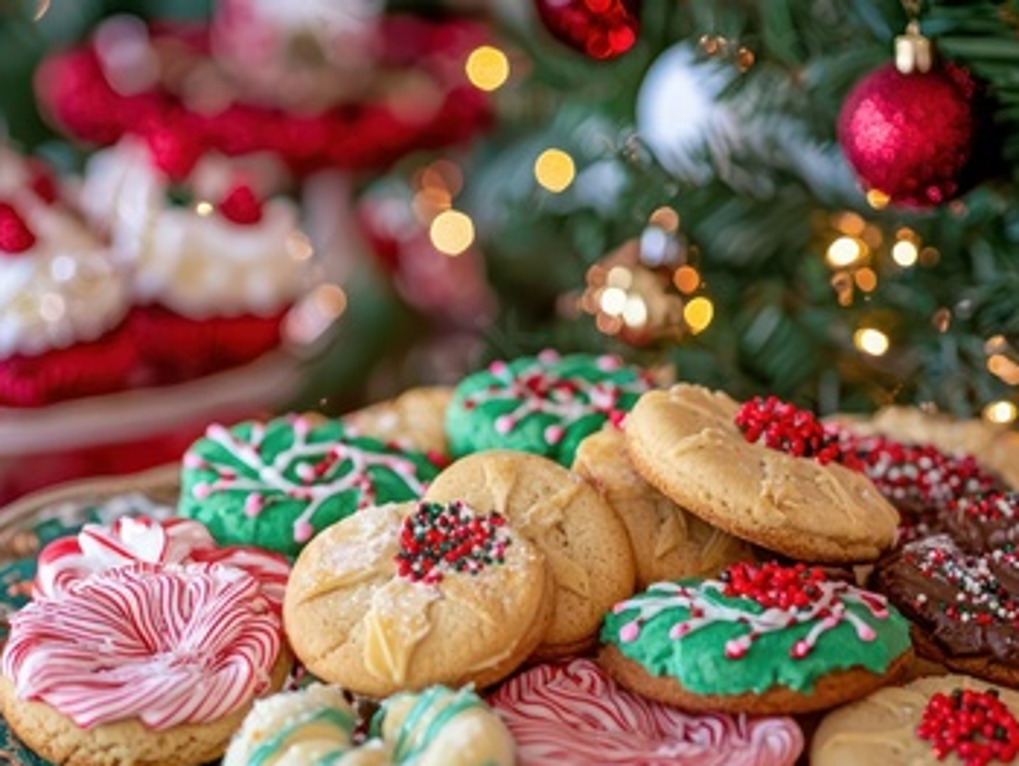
I need to know if the donut-shaped iced cookie located at [755, 642] is closer than 500mm to the camera. Format: JSON
Answer:
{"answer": false}
Where along the depth axis is point [260, 132], counting from the camera, in mm? Format: JSON
Answer:
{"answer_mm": 1227}
please estimate depth for point [819, 377]
I need it in mm. Format: JSON
Answer:
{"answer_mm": 886}
